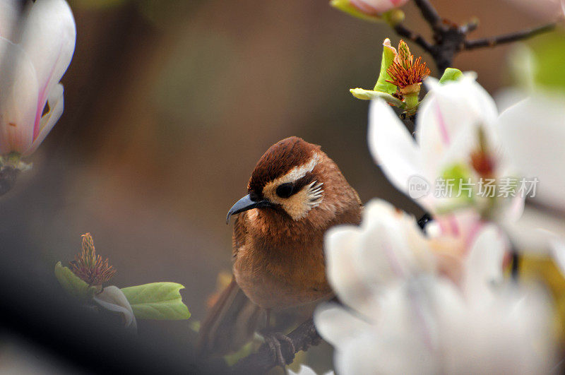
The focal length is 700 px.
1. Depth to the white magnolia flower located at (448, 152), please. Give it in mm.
277 mm
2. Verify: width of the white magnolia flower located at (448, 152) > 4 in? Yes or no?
no
